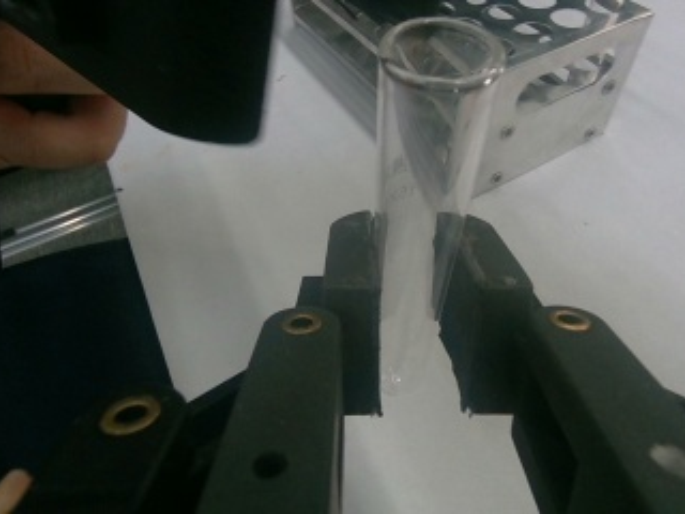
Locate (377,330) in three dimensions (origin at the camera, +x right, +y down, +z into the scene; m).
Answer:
(0.006, 0.013, 0.079)

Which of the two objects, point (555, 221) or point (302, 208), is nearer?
point (555, 221)

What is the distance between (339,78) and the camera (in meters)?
0.34

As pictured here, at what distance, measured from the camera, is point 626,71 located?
236 millimetres

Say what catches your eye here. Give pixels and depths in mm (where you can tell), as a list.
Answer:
- metal rack [553, 76]: 225 mm
- clear glass test tube [431, 138]

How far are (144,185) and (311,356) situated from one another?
25.5 cm

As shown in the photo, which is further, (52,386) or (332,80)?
(332,80)

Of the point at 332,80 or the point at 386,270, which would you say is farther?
the point at 332,80

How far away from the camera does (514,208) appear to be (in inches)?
9.58

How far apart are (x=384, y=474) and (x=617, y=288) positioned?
13.5 centimetres

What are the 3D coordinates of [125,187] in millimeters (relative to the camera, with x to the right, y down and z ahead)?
(-130, -42, 288)

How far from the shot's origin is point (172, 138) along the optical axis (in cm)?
31.2

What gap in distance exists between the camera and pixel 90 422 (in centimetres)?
5.9

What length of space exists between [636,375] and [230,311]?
0.624 feet

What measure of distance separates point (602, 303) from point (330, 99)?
21.5cm

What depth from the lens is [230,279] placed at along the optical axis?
236 mm

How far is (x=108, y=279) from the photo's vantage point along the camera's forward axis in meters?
0.30

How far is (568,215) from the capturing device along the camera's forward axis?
0.24m
